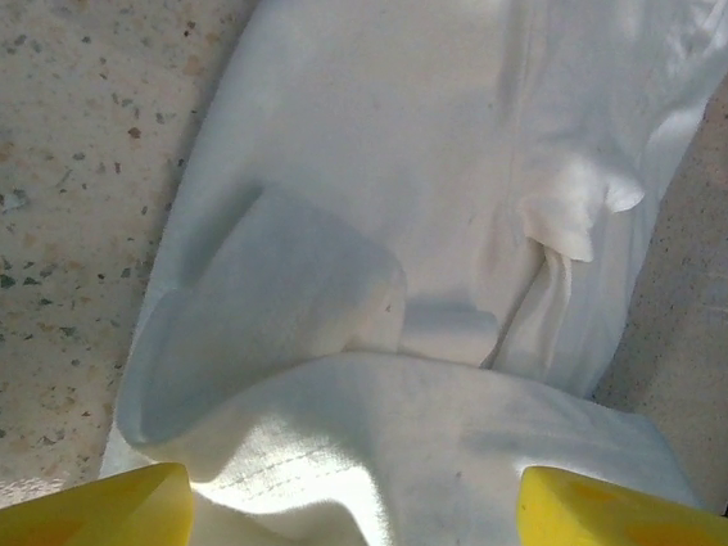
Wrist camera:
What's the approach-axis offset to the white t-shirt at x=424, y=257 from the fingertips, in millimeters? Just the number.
93
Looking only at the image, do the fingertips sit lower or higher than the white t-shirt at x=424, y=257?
lower
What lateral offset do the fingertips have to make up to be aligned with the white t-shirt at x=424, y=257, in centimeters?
2.3 to the right
